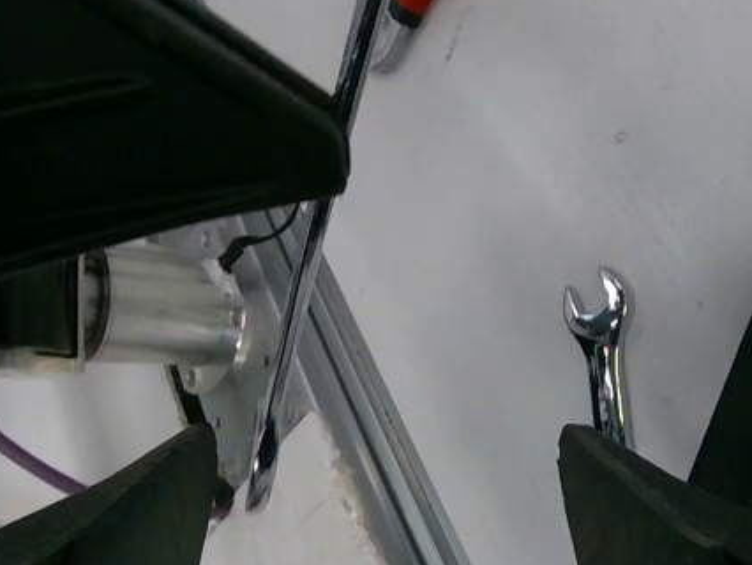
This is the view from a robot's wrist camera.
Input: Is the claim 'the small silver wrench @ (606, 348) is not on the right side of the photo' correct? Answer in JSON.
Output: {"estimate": "no"}
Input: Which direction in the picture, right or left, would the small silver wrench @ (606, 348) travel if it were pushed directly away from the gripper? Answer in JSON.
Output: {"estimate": "right"}
